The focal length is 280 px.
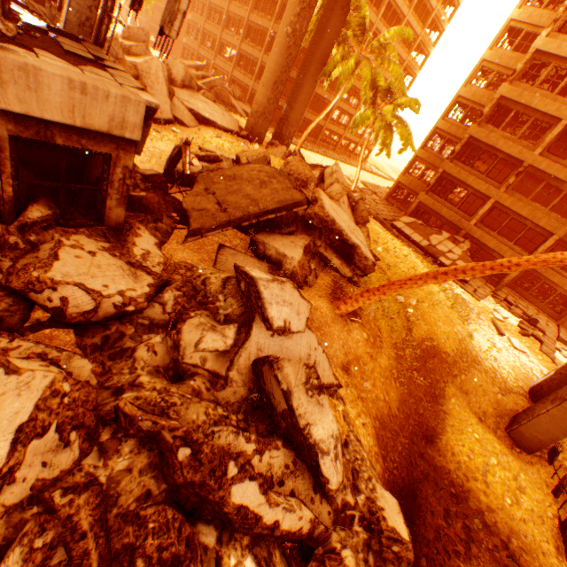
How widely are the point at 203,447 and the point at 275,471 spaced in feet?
5.02

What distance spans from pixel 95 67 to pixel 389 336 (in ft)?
35.7

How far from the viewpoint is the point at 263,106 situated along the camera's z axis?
797 inches

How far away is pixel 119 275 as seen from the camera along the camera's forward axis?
5121 millimetres

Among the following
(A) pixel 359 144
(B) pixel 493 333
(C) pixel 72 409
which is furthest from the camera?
(A) pixel 359 144

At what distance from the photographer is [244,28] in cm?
3519

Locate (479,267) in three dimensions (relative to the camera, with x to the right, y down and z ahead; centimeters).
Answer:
(455, -36, 657)

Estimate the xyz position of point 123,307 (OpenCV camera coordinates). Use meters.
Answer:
(-2.73, 0.42, 4.83)

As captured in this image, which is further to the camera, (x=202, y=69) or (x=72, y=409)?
(x=202, y=69)

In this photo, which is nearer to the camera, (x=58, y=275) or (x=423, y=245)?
(x=58, y=275)

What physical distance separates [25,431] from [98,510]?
40.2 inches

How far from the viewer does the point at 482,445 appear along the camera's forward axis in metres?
11.3

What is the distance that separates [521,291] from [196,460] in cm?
3241

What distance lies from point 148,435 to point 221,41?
165 ft

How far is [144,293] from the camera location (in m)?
5.22

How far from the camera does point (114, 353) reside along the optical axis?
4.56 metres

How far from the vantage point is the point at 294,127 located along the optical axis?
2303 cm

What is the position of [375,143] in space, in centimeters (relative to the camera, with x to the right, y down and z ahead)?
(1639, -2511, 5069)

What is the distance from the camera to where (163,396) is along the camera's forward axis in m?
3.77

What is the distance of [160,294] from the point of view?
5.45 meters

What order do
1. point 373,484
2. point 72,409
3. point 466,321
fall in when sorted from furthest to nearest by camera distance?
point 466,321
point 373,484
point 72,409

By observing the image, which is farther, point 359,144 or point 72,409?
point 359,144

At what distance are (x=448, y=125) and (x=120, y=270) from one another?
33.9 meters
